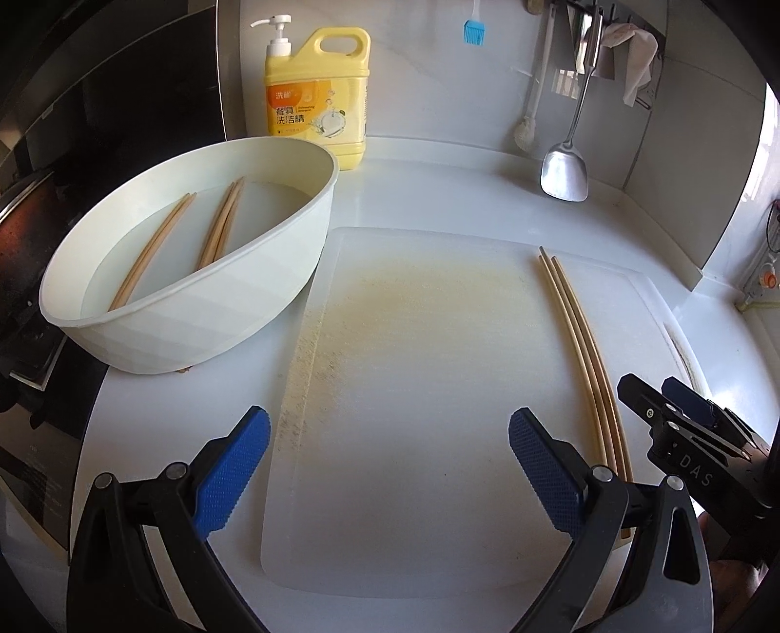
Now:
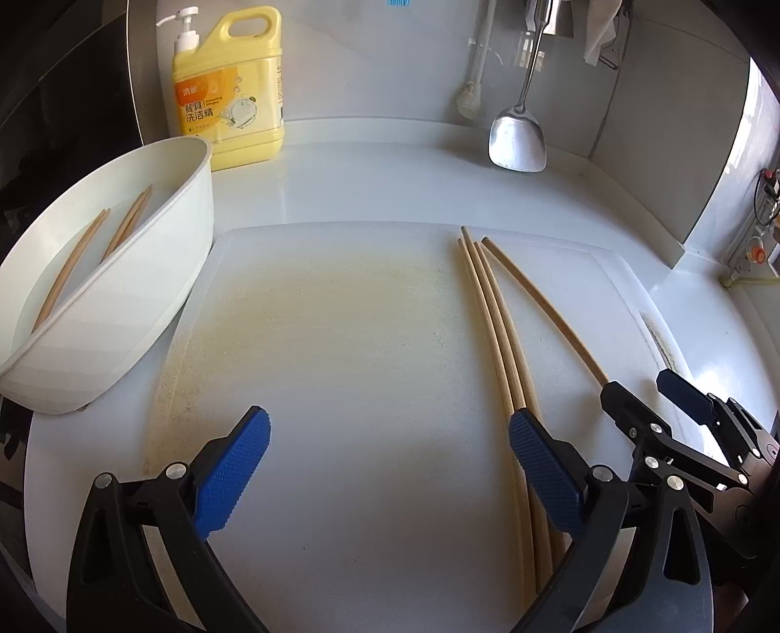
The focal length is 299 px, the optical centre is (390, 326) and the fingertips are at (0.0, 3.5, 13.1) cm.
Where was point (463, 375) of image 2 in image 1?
[552, 374]
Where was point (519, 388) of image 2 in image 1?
[597, 386]
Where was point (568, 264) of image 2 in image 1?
[610, 283]
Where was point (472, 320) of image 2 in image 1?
[556, 326]
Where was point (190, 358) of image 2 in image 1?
[328, 327]
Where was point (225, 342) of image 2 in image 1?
[363, 317]
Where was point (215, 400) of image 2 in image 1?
[360, 361]
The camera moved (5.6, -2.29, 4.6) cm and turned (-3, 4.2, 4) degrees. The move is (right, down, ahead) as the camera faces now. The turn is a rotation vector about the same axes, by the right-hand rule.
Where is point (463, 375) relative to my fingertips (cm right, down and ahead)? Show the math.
Match in image 1: (552, 374)
Lens distortion: too large to triangulate
Depth ≈ 14.5 cm
Right of the camera ≈ 3.7 cm
Down from the camera ≈ 2.5 cm
Offset = (right, down, depth) − fingertips = (3.7, 2.5, 14.5) − (0.0, 3.5, 13.1) = (3.7, -1.0, 1.4) cm
Is that point where the fingertips would close? no
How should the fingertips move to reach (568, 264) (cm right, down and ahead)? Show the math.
Match in image 1: (610, 283)
Lens distortion: too large to triangulate
Depth ≈ 21.7 cm
Right of the camera ≈ 15.1 cm
Down from the camera ≈ -5.2 cm
Offset = (right, down, depth) − fingertips = (15.1, -5.2, 21.7) − (0.0, 3.5, 13.1) = (15.1, -8.7, 8.6) cm
Is that point where the fingertips would close? no
